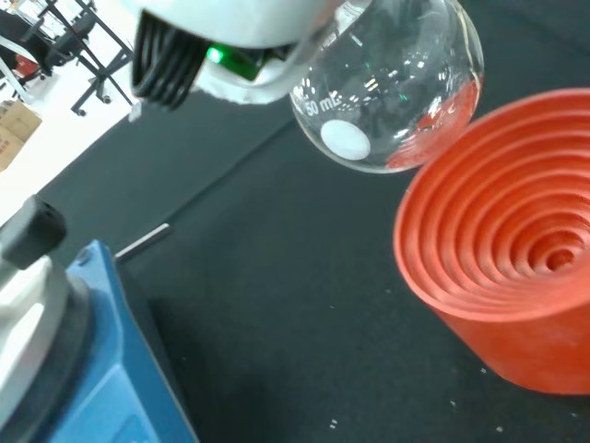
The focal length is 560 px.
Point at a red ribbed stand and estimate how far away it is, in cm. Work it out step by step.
Position in the image: (492, 233)
Edge pixels: (491, 113), (491, 367)
Size in the image = 367 - 113 = 254 px
Physical size: about 9.5 cm
Depth = focal length * physical size / size in the image = 560 * 9.5 / 254 = 20.9 cm
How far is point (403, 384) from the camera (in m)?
0.234
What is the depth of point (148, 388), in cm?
25.9
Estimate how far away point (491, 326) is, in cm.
17.0
